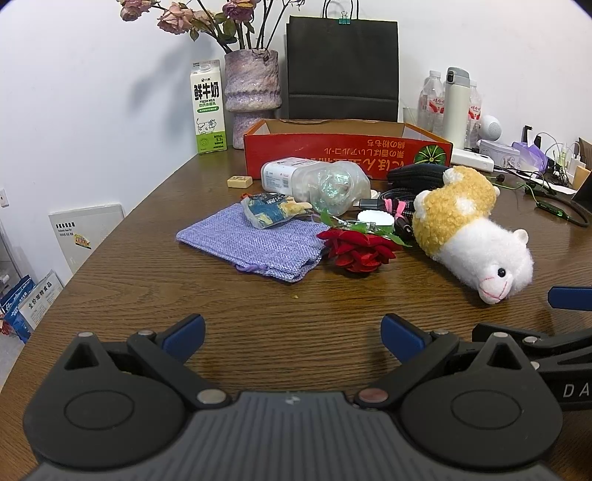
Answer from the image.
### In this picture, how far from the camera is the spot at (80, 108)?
About 61.5 centimeters from the camera.

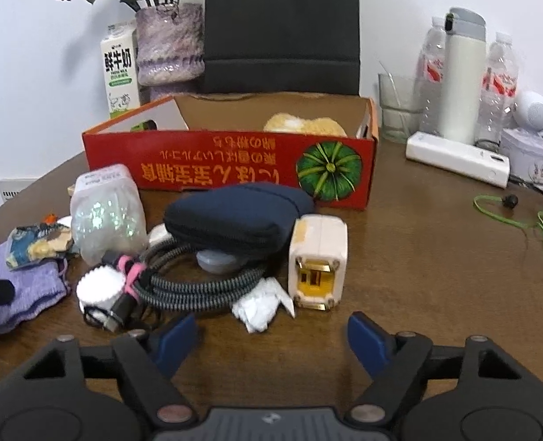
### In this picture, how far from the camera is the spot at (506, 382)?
About 5.4 centimeters from the camera.

